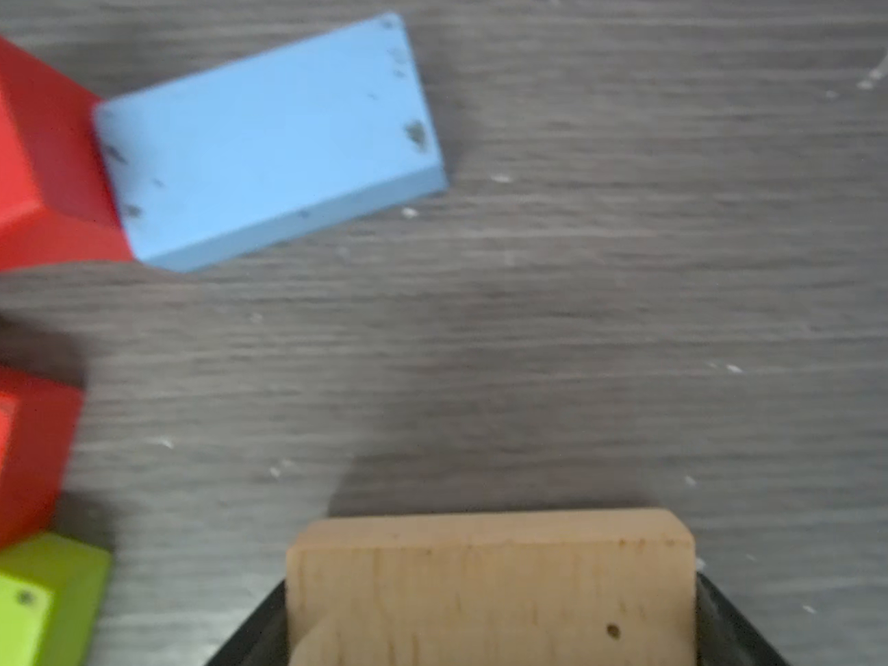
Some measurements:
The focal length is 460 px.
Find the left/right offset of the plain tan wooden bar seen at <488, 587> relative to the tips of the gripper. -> Left 0.002 m.
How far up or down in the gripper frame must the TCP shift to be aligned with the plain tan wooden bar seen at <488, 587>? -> Up 0.013 m.
